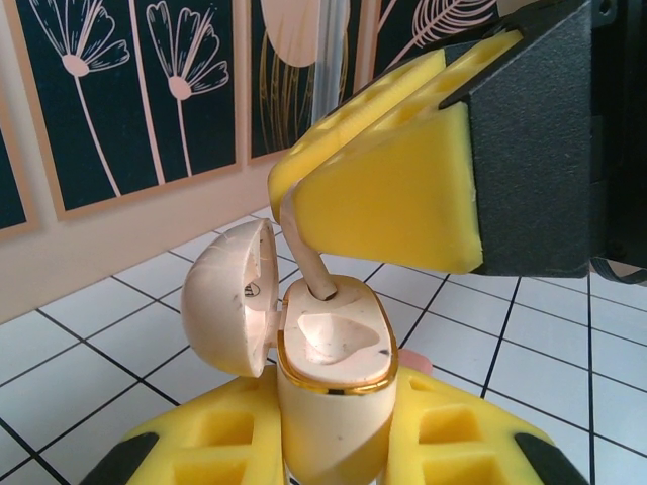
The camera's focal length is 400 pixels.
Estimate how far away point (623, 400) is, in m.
0.423
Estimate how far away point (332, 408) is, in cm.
6.3
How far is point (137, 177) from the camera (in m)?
0.562
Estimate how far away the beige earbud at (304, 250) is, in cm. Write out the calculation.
True size ≈ 2.6 cm
Endpoints: (283, 198), (325, 299)
Size in the image = √((325 - 283)² + (299 - 198)²) = 109 px
Depth = focal length · true size / size in the image = 400 · 2.6 / 109 = 9.5 cm
